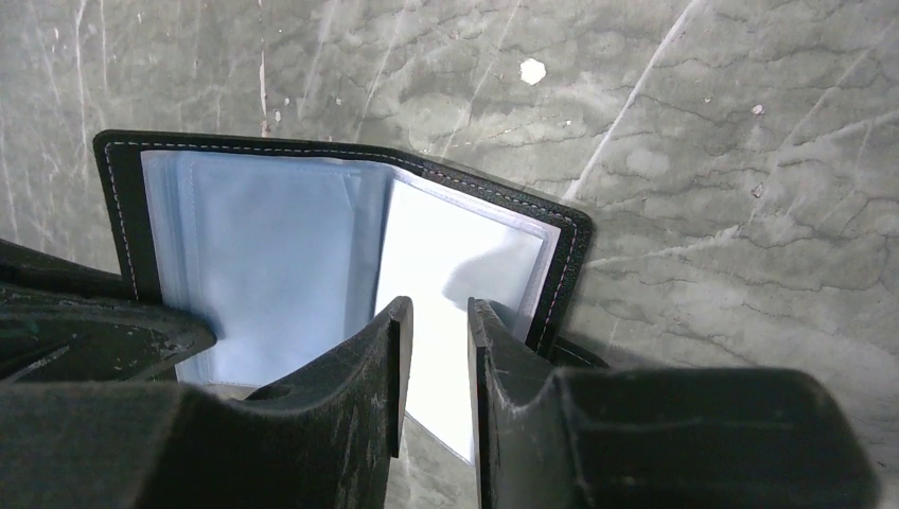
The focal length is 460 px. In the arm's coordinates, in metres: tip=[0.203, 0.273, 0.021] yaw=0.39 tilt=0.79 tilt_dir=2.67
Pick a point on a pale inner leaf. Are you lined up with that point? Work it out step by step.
Pale inner leaf: at (456, 265)
Spot straight below the gripper: (458, 298)
Offset right in the picture ≈ -0.001 m
Offset up in the picture ≈ 0.012 m
Picture right, in the arm's axes = (cos(yaw), sin(yaw)) = (cos(0.39), sin(0.39)) = (0.925, 0.380)
Picture up, in the arm's axes = (-sin(yaw), cos(yaw)) = (-0.380, 0.925)
Move = offset right × picture right + offset up × picture up = -0.001 × (0.925, 0.380) + 0.012 × (-0.380, 0.925) = (-0.005, 0.011) m
New position = tip + move = (0.203, 0.273) + (-0.005, 0.011) = (0.198, 0.284) m
Distance to move = √((-0.005)² + 0.011²) = 0.012 m
Lined up (within 0.02 m)? 0.012 < 0.02, so yes
